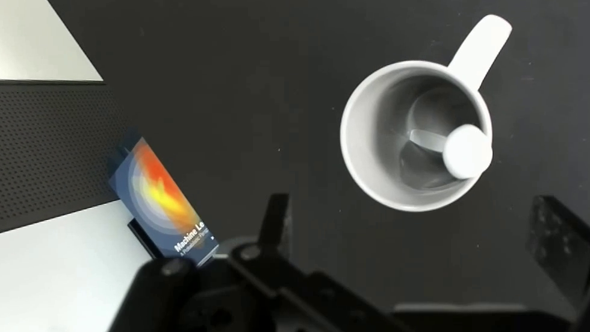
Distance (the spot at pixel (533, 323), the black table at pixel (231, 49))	40.1cm
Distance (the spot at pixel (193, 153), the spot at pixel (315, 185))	14.5cm
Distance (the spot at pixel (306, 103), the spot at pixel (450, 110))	13.3cm
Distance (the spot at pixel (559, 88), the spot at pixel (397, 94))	12.6cm
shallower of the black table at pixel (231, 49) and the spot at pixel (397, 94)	the spot at pixel (397, 94)
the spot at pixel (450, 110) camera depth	35.2cm
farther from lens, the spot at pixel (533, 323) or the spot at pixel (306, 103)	the spot at pixel (306, 103)
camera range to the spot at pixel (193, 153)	48.6cm
